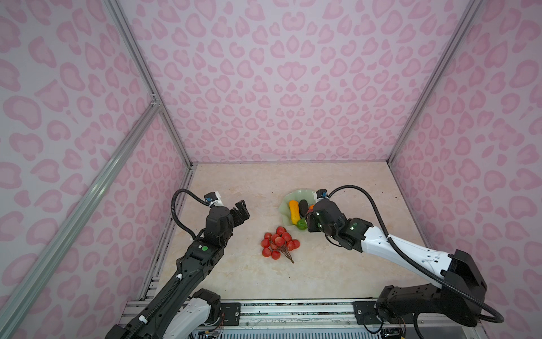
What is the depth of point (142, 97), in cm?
87.9
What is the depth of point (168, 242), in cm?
94.8
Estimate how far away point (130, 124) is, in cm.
80.9
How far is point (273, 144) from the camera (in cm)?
117.7
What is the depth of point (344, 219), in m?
0.623
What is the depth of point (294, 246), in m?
0.868
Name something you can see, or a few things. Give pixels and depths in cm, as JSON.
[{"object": "yellow fake fruit", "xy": [295, 215], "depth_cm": 95.9}, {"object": "red cherry tomato bunch", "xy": [272, 245], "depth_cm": 87.8}, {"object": "aluminium frame diagonal bar", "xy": [153, 106], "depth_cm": 91.4}]
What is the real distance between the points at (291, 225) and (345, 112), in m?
0.602
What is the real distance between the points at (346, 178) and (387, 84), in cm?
48.2
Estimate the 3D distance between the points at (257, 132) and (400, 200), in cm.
81.2
